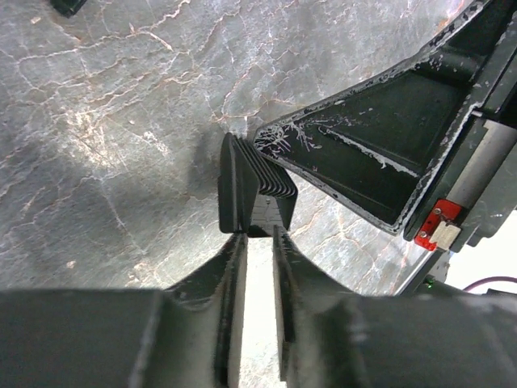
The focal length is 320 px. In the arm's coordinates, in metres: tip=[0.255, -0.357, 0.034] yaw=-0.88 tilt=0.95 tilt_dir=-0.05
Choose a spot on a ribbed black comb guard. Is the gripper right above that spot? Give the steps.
Ribbed black comb guard: at (250, 190)
Where the gripper would land: (226, 222)
Offset right in the picture ≈ -0.009 m, after correcting for the viewing angle (in raw pixels, the point is right of the landing spot)
Offset up in the picture ≈ 0.023 m
Picture right, in the arm's axes = (cos(yaw), sin(yaw)) = (cos(-0.88), sin(-0.88)) = (0.637, -0.771)
Picture up, in the arm's axes = (-sin(yaw), cos(yaw)) = (0.771, 0.637)
Move = offset right × picture right + offset up × picture up = -0.009 × (0.637, -0.771) + 0.023 × (0.771, 0.637) = (0.012, 0.022) m
Target = tip + move = (0.255, -0.357) + (0.012, 0.022) = (0.267, -0.335) m
Distance to move = √(0.012² + 0.022²) = 0.025 m
Lined up (within 0.02 m)? 0.025 ≥ 0.02, so no
